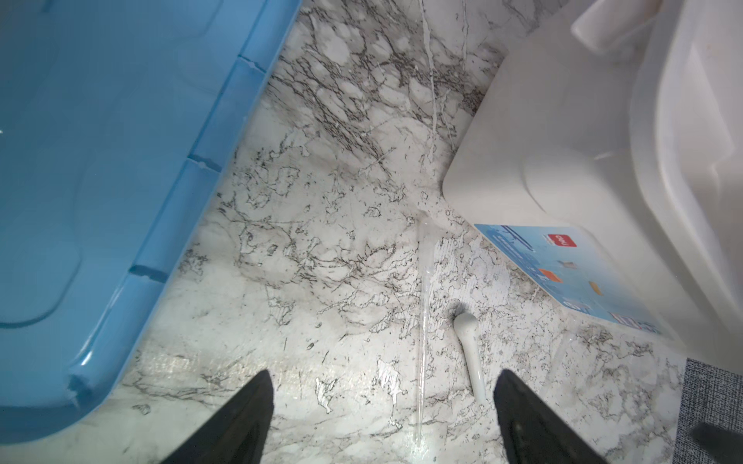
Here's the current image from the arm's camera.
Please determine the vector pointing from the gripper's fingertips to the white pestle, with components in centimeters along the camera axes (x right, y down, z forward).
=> (8.4, 2.7, 16.7)
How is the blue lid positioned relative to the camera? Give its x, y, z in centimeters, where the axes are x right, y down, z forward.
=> (-15.4, -8.9, 16.0)
